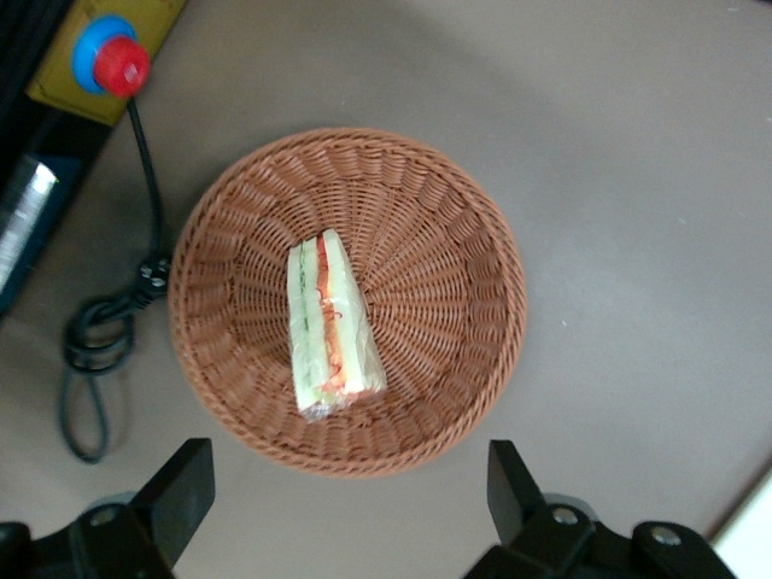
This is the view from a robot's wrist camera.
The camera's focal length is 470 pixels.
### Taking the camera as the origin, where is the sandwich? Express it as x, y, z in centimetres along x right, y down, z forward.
(-4.5, 1.8, 34.9)

